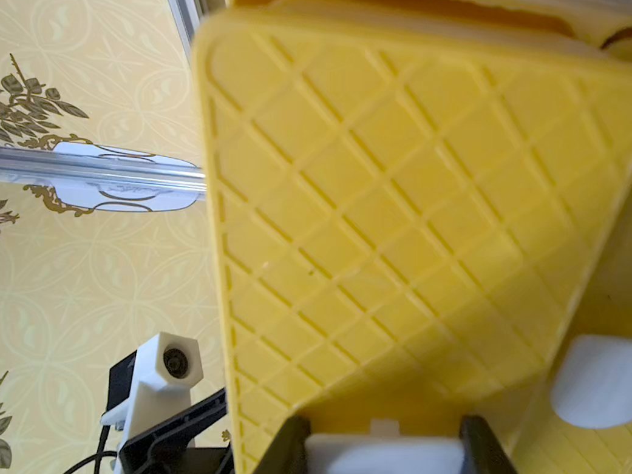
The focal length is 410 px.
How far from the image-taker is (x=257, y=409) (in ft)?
0.313

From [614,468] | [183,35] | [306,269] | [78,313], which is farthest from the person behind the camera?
[78,313]

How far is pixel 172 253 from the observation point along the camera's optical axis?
775mm

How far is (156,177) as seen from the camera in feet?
2.677

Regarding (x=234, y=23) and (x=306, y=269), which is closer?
(x=234, y=23)

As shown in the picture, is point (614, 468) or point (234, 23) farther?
point (614, 468)

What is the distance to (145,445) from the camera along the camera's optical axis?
0.714ft

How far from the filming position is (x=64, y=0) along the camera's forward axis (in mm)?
523

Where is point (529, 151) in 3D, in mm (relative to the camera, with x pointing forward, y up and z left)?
(60, 13, -34)

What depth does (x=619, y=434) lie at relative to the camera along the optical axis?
0.119 metres

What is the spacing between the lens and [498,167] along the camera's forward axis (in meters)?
0.061

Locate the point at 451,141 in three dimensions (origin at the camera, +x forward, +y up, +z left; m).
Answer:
(0.060, 0.014, -0.021)

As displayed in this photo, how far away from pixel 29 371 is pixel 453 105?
797 millimetres

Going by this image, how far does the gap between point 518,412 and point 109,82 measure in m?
0.685

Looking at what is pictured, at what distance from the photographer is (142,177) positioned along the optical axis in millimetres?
817

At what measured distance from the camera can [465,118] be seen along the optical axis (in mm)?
58

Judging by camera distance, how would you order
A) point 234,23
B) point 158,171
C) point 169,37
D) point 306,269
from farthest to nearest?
1. point 158,171
2. point 169,37
3. point 306,269
4. point 234,23

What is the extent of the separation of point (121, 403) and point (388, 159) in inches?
10.62

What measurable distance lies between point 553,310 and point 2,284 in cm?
86.7

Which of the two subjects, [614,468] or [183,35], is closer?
[614,468]

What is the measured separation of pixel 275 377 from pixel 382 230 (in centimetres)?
3.9

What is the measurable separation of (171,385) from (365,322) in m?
0.230

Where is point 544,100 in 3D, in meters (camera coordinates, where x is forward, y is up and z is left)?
(0.055, 0.019, -0.034)
